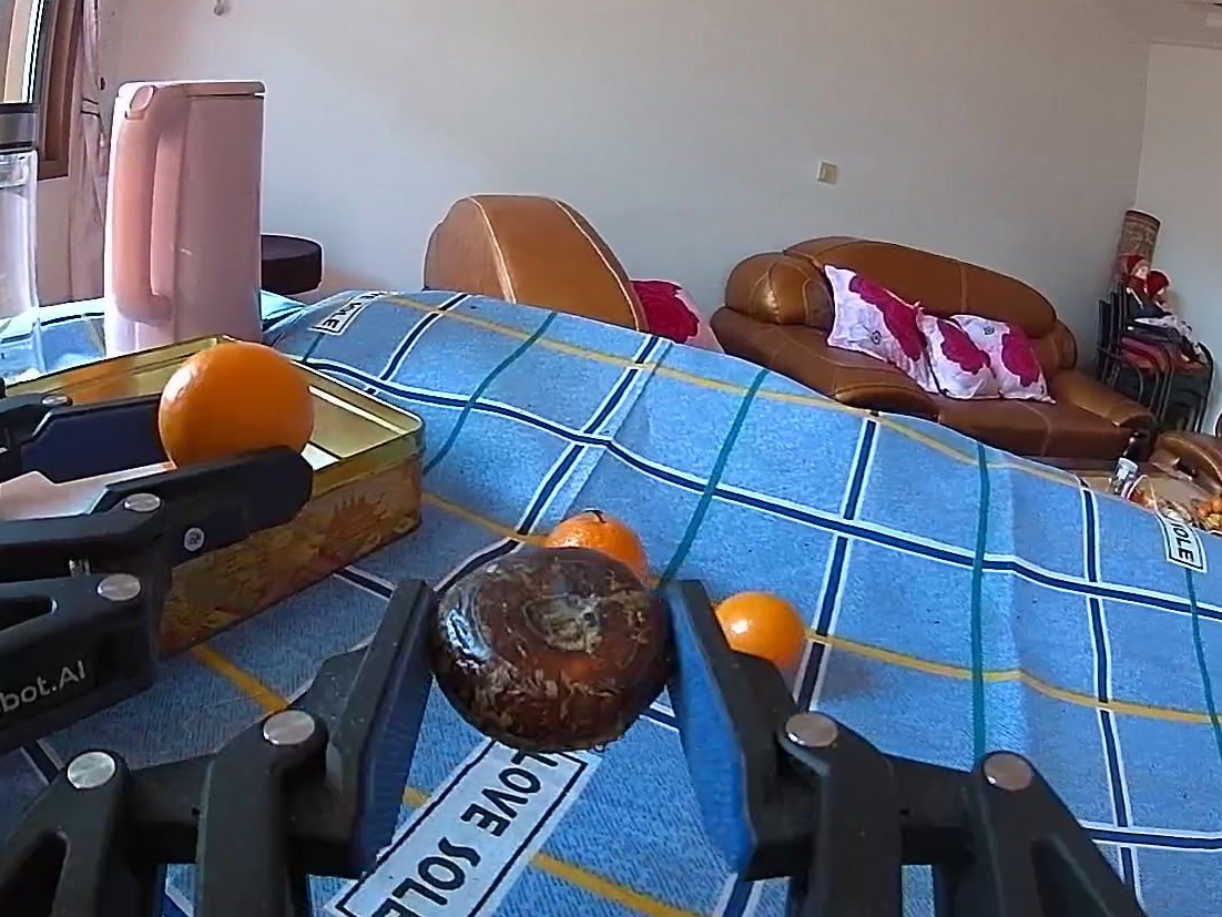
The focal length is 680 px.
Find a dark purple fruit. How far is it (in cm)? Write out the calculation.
Position in the image: (550, 647)
Edges: (432, 653), (671, 645)
Size in the image = sqrt((671 - 432)**2 + (653 - 645)**2) = 239 px
True size ~ 3.8 cm
Distance from the camera = focal length * true size / size in the image = 680 * 3.8 / 239 = 10.8 cm
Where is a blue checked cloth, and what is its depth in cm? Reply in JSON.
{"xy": [760, 487], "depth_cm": 35.6}
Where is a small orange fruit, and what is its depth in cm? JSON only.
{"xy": [236, 396], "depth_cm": 14.4}
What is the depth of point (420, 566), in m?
0.299
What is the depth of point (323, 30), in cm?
210.4
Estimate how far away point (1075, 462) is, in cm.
218.8
